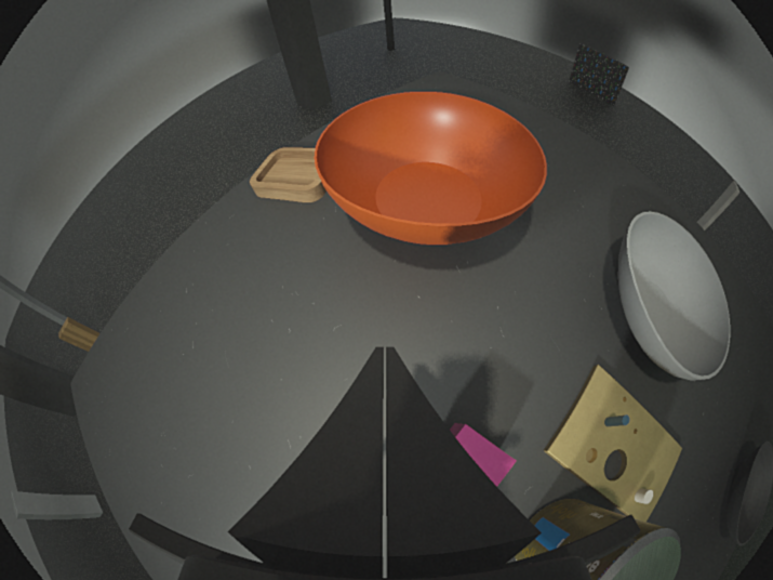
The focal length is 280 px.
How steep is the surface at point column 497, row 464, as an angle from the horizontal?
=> 0 degrees.
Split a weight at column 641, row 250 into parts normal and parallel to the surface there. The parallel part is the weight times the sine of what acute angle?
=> 44 degrees.
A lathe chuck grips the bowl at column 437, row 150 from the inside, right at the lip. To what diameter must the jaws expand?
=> 19.7 centimetres.
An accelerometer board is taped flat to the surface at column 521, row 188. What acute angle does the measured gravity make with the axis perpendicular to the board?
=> 59 degrees.
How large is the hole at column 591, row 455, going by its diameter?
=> 1.3 centimetres.
